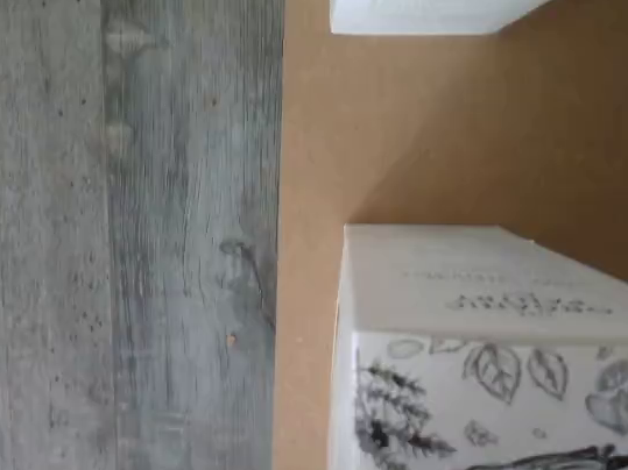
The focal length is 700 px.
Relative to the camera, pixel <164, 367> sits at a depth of 0.38 m.
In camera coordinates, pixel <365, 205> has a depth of 0.29 m.
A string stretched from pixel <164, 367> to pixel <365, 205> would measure 0.16 m.
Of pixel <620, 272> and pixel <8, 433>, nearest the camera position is pixel <620, 272>.
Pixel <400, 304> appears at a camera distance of 0.13 m.
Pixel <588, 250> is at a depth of 0.29 m.
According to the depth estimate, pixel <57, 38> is 0.35 m from the camera.
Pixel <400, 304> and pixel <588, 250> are 0.19 m apart.
